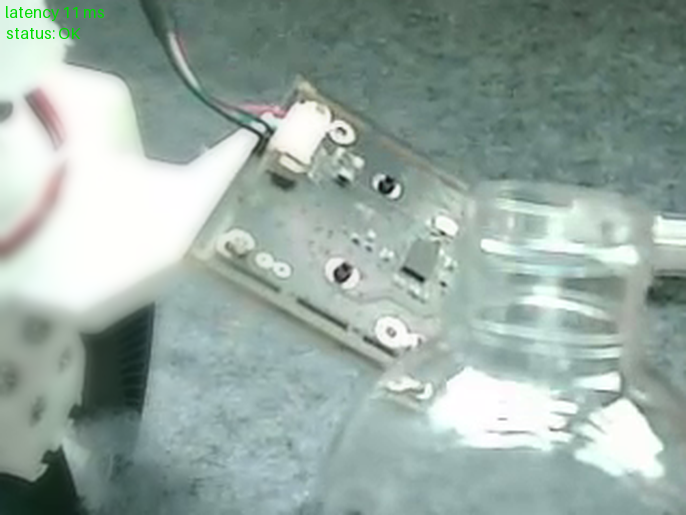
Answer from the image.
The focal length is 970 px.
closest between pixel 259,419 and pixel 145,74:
pixel 259,419
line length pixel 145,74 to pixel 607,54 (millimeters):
160
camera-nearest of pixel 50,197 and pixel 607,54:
pixel 50,197
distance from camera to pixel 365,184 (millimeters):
161
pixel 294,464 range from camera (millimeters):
243
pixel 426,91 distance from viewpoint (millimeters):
338
